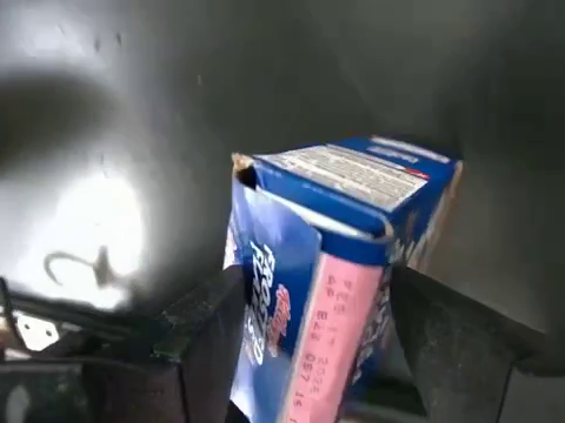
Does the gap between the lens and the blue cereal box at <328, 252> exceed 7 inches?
no

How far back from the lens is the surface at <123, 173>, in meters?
0.267 meters

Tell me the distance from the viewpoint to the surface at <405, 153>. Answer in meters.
0.159 meters

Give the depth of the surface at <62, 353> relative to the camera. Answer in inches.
11.3 inches

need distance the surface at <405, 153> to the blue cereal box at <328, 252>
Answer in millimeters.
92 millimeters

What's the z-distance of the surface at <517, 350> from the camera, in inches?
2.4 inches

